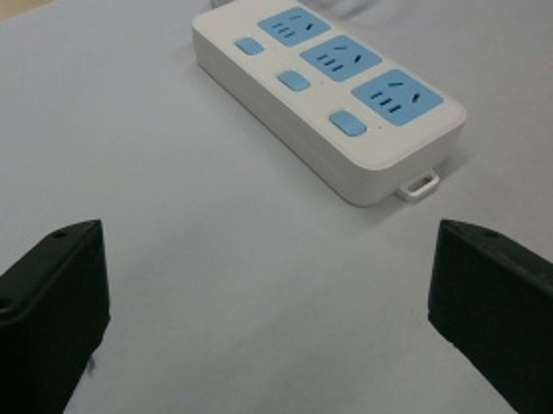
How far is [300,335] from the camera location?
175 mm

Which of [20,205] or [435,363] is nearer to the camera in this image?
[435,363]

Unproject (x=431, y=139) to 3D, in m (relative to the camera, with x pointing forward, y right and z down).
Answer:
(0.208, 0.071, -0.031)

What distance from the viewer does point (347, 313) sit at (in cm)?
18.3

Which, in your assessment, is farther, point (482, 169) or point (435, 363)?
point (482, 169)

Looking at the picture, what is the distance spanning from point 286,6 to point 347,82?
8.4 cm

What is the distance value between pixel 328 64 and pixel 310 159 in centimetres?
5.8

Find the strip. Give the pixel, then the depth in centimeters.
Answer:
(328,84), 23.1 centimeters

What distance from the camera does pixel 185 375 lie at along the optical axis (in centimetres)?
16.3

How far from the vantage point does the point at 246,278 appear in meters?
0.191

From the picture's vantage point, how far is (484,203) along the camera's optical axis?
0.223m

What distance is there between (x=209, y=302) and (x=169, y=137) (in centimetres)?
10.7

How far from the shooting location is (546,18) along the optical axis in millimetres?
332

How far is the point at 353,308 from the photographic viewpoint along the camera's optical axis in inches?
7.26

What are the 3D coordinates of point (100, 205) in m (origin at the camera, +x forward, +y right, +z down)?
(0.213, -0.091, -0.001)

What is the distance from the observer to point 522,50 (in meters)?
0.306

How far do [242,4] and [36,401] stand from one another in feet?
0.893

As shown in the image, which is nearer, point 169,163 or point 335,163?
point 335,163
